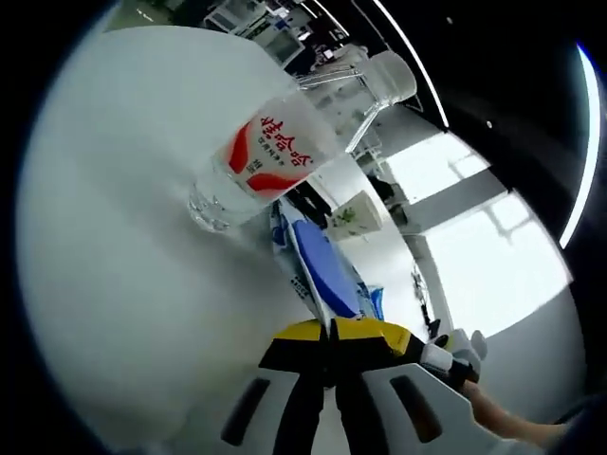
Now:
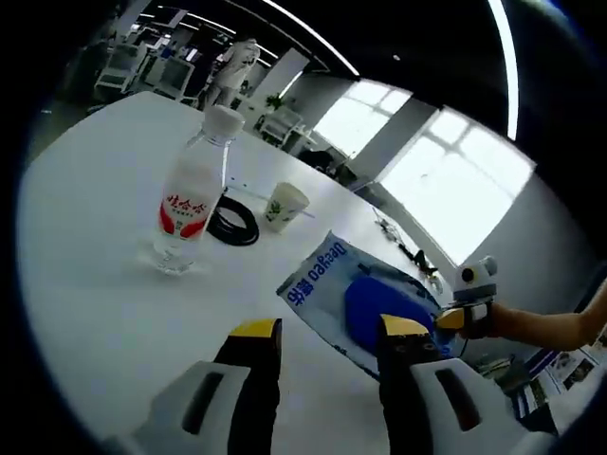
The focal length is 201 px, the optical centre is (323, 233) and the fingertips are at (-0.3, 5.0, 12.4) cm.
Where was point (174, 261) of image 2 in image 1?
[214, 212]
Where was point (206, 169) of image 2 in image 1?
[339, 113]
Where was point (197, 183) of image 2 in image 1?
[319, 123]
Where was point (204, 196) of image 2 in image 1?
[316, 148]
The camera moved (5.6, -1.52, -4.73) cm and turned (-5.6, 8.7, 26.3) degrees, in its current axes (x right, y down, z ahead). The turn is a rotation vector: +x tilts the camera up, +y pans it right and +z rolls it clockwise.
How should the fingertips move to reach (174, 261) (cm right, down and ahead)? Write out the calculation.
Same point in image 1: (214, 212)
Lens distortion: too large to triangulate
Estimated depth ≈ 16.5 cm
Right of the camera ≈ -15.4 cm
Down from the camera ≈ 2.8 cm
From the fingertips = (right, down, depth) - fingertips = (-15.4, 2.8, 16.5) - (-0.3, 5.0, 12.4) = (-15.1, -2.2, 4.1) cm
Between the fingers? no
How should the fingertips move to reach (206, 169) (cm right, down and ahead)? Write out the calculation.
Same point in image 1: (339, 113)
Lens distortion: significant, but it mostly cancels in the depth
Corrected for the turn = (339, 113) rotated by (5.6, -8.7, -26.3) degrees = (245, 95)
Disparity in y = 95 - 169 = -74 px
Pixels from centre = 95 - 233 = -138 px
Depth = (focal length × move down - pixels from centre × move ahead) / disparity = (201 × (-1.52) - (-138) × (-4.73)) / (-74) = (-305.52 - 652.74) / (-74) = -958.26 / (-74) = 12.9 cm
Right of the camera ≈ -9.0 cm
Down from the camera ≈ -5.0 cm
From the fingertips = (right, down, depth) - fingertips = (-9.0, -5.0, 12.9) - (-0.3, 5.0, 12.4) = (-8.7, -10.0, 0.5) cm
Between the fingers? no
